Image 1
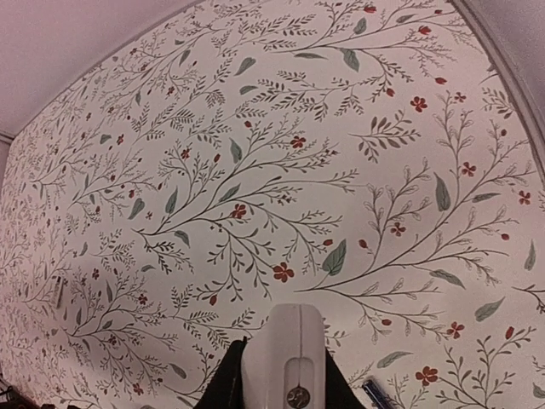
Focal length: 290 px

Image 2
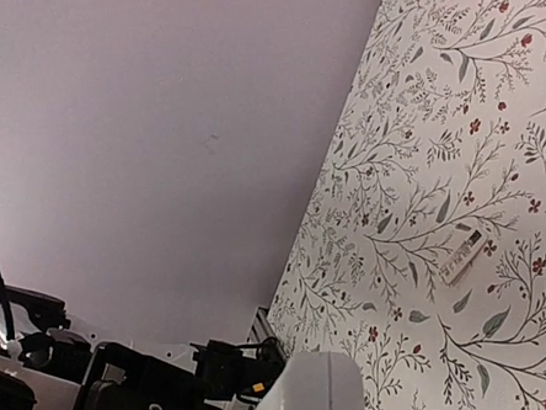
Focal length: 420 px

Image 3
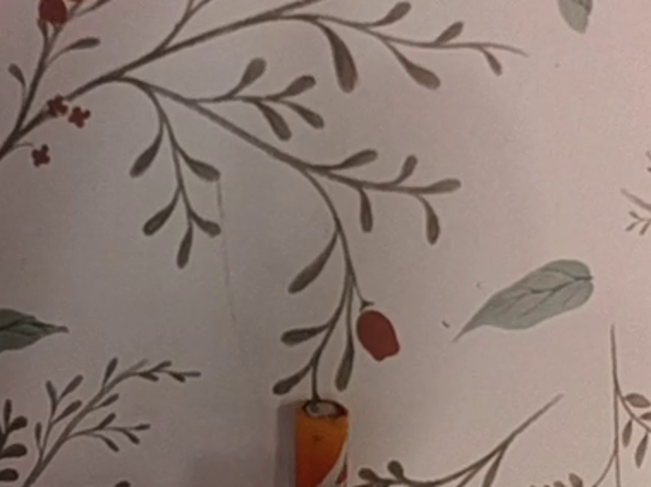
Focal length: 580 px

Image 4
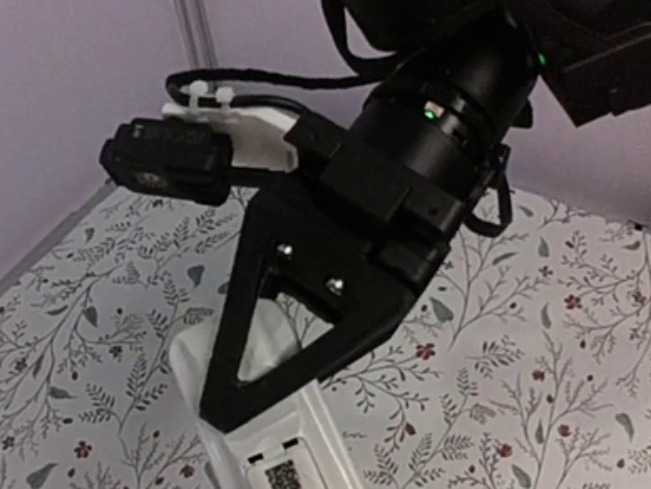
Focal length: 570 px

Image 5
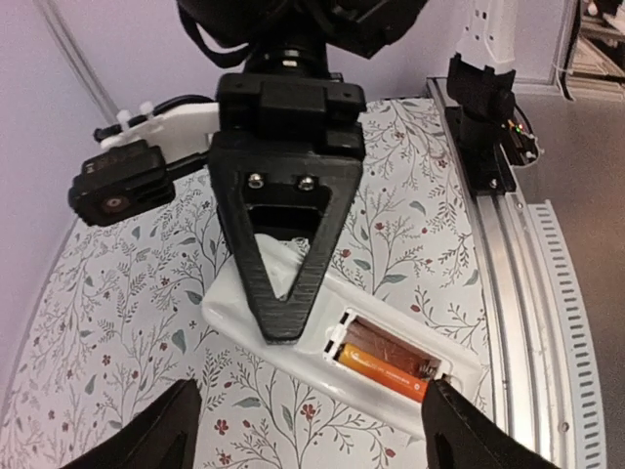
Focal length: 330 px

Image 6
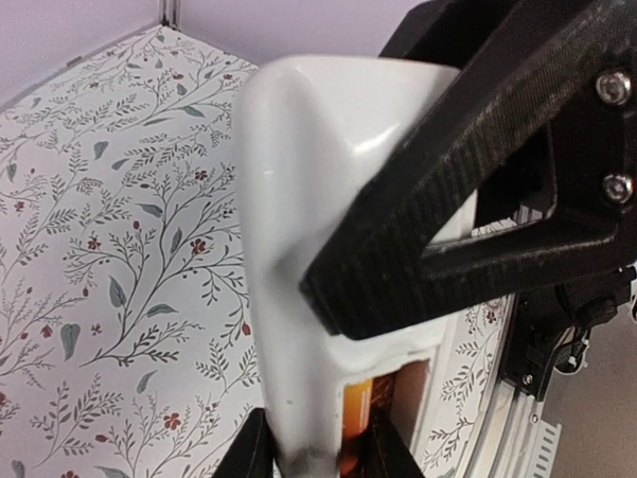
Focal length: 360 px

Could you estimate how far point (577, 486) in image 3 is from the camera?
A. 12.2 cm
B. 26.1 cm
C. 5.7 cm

A

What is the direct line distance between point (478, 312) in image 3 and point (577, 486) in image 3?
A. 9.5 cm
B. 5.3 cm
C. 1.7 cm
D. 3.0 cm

B

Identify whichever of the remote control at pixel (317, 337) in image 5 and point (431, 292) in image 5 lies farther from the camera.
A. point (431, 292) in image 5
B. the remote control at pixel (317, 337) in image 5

A

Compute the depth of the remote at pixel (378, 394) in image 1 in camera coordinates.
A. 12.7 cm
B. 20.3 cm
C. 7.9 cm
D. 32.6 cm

B

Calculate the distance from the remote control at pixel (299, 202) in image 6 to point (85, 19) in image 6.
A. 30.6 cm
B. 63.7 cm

B

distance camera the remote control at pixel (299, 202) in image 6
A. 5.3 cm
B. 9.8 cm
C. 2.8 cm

A

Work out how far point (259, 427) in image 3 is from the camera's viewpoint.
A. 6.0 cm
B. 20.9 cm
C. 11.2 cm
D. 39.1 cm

C

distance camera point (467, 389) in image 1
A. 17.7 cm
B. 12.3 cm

A

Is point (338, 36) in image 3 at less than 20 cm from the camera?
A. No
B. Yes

B

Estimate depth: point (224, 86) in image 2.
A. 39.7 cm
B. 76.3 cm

B

